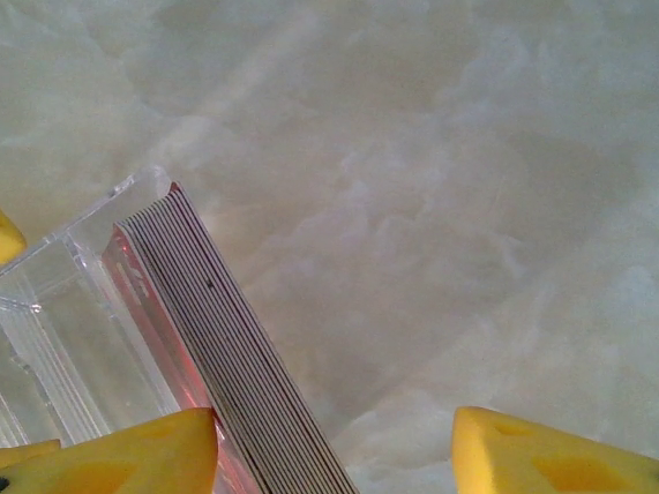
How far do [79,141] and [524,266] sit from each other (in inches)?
7.25

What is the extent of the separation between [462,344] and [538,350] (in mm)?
30

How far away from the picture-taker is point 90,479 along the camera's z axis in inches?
2.76

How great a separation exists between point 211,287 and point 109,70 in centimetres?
13.2

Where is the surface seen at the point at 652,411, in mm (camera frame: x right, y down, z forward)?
(125, 63, 171)

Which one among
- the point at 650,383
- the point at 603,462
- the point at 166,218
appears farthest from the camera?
the point at 650,383

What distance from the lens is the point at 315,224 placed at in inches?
7.04

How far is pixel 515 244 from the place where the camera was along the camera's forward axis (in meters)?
0.176

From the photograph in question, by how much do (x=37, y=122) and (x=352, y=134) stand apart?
12.8 centimetres

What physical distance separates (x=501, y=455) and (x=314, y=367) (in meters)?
0.112

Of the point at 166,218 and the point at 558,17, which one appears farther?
the point at 558,17

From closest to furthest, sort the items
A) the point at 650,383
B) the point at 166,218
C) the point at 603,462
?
the point at 603,462, the point at 166,218, the point at 650,383

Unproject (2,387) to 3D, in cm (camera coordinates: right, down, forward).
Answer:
(-13.1, 5.6, 17.9)

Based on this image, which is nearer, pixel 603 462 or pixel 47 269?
pixel 603 462

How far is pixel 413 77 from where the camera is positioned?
18.1 cm

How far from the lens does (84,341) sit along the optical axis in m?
0.179

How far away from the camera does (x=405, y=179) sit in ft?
0.587

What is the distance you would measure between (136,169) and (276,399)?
0.125 metres

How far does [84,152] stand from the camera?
0.602ft

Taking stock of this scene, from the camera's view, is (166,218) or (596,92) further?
(596,92)

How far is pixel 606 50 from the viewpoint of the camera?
0.588 ft

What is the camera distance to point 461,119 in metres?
0.179

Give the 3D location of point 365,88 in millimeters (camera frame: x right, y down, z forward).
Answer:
(14, -63, 181)
